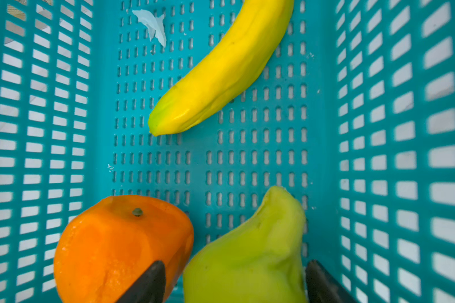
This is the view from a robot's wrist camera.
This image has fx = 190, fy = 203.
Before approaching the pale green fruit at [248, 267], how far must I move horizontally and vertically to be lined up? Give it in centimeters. 0.7 centimetres to the right, 1.9 centimetres up
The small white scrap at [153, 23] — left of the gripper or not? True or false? True
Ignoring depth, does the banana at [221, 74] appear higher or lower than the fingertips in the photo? Higher
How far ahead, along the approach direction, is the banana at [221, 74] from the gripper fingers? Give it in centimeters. 7.4 centimetres
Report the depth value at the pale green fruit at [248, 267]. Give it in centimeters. 7.6 centimetres
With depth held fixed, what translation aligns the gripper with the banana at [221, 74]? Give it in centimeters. 0.6 centimetres to the left, 7.9 centimetres up
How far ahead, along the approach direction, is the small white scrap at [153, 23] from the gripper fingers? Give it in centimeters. 13.5 centimetres
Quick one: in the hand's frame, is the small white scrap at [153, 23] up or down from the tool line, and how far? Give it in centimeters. 11.3 centimetres up
